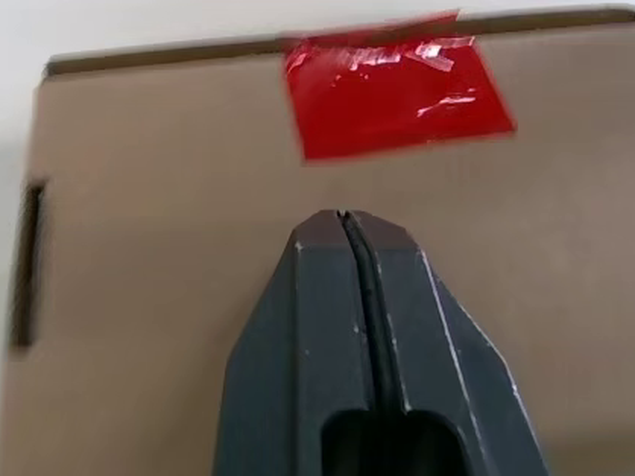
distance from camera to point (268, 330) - 6.6 cm
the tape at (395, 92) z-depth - 11.9 cm
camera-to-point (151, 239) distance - 10.3 cm
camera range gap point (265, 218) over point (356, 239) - 2.8 cm
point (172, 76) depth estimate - 11.7 cm
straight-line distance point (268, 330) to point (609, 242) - 7.2 cm
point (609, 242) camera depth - 10.8 cm
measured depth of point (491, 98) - 12.1 cm
